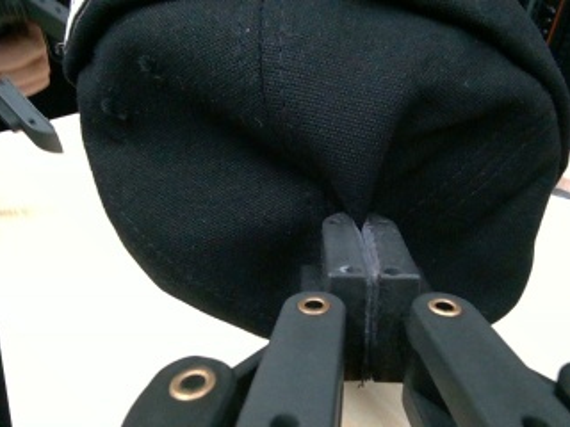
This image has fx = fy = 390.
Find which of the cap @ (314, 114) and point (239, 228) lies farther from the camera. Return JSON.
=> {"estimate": "point (239, 228)"}
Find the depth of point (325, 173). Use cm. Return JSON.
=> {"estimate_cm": 10.3}
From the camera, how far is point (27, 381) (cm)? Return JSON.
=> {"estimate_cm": 27.8}
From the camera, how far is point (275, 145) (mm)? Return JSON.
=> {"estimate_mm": 105}
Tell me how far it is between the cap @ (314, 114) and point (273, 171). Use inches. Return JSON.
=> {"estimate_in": 1.1}
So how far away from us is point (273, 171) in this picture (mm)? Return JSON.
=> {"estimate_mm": 115}
